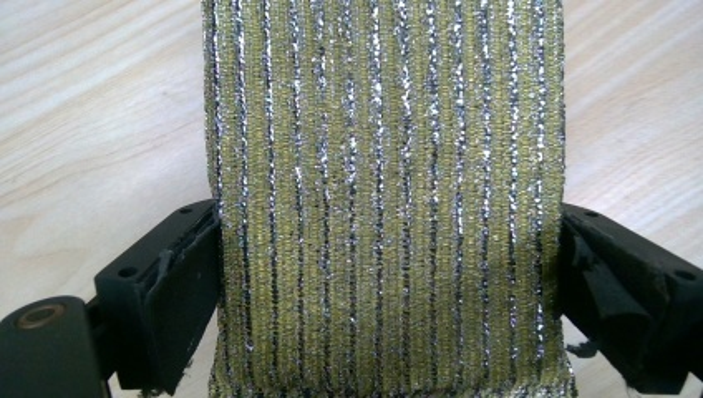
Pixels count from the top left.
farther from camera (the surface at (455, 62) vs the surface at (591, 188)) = The surface at (591, 188).
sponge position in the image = (385, 199)
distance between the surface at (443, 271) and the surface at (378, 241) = 1.6 cm.
